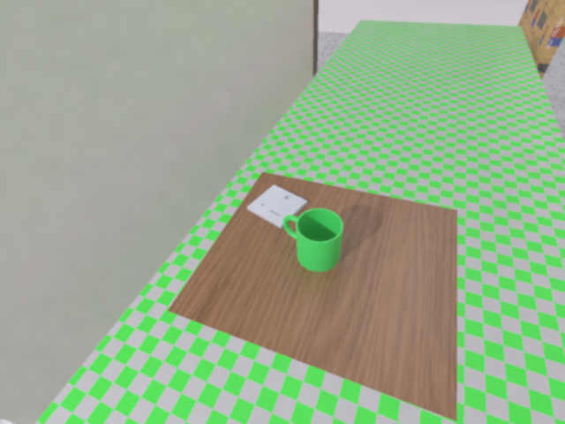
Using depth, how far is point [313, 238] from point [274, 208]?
111mm
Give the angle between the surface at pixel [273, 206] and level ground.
0 deg
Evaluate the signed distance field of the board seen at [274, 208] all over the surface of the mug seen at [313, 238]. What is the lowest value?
32mm
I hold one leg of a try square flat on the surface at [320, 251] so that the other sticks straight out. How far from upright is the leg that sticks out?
90 deg
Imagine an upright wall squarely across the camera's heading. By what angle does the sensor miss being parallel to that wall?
45 deg
